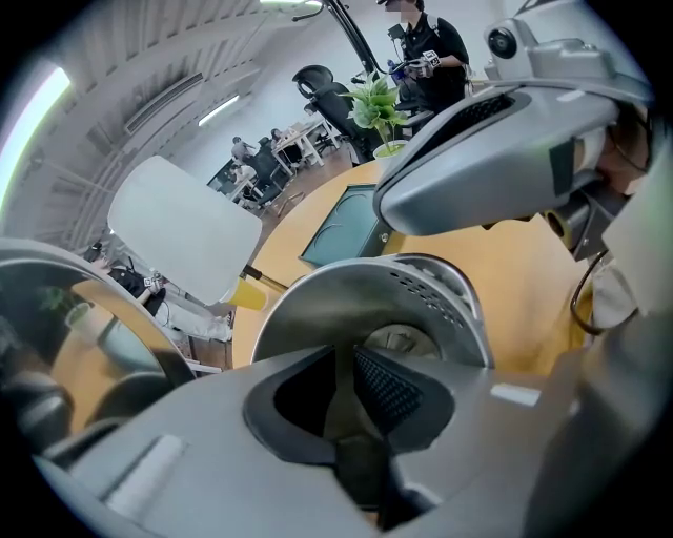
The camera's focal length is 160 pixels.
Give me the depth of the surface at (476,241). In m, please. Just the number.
0.255
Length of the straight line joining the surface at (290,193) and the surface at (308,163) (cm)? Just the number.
130.4
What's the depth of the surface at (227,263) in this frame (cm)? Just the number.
15.7
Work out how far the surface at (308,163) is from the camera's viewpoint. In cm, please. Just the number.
361.1
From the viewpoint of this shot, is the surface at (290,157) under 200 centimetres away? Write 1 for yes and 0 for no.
0
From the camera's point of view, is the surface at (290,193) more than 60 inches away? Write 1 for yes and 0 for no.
1
